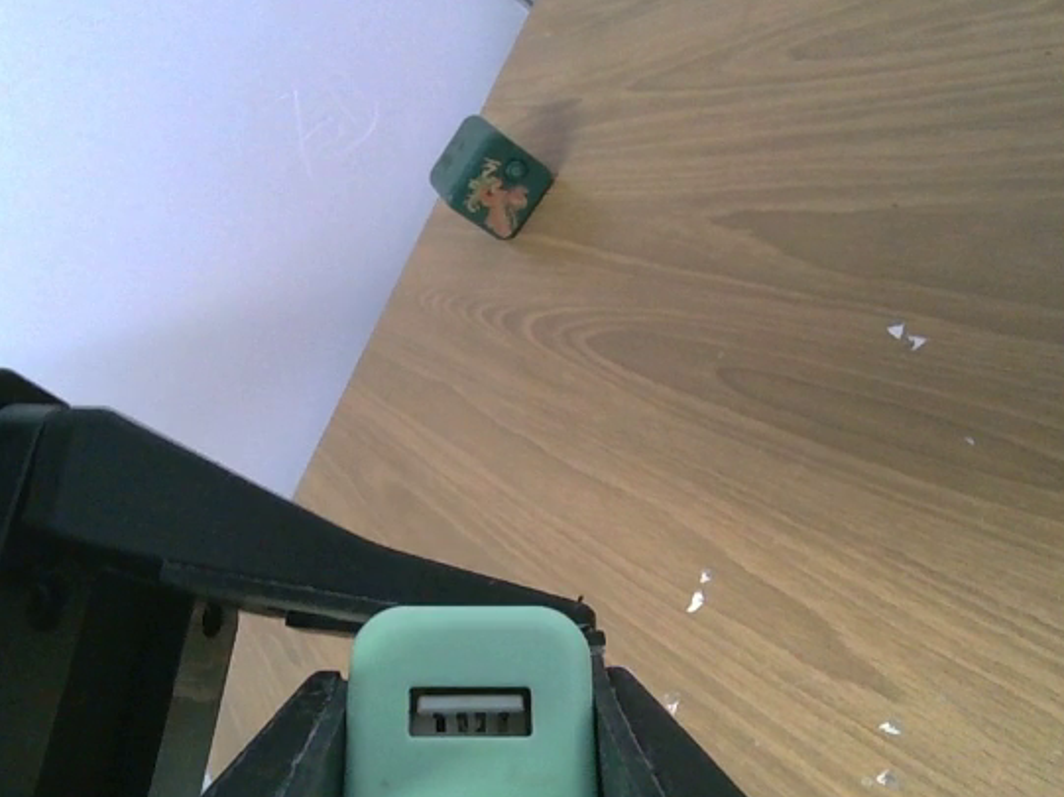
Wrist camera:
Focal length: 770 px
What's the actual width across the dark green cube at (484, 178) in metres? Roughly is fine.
0.07 metres
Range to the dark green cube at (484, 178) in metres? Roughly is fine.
0.49 metres
